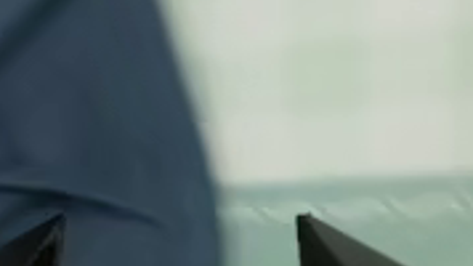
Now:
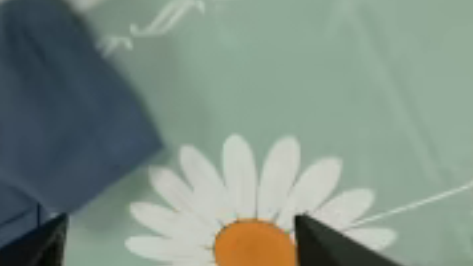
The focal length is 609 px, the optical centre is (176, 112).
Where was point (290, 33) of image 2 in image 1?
out of view
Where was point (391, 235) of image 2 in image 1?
out of view
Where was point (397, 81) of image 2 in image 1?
out of view
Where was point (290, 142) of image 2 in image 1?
out of view
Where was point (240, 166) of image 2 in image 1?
out of view
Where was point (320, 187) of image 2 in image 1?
out of view
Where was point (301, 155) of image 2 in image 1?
out of view
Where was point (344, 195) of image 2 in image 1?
out of view
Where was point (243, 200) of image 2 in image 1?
out of view
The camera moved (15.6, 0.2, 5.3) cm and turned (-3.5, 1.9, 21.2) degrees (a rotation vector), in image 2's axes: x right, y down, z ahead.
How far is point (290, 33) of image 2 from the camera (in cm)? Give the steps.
In image 1: out of view, so can't triangulate
Estimated depth ≈ 25.3 cm
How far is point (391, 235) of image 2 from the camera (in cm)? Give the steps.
In image 1: out of view, so can't triangulate
Estimated depth ≈ 28.1 cm
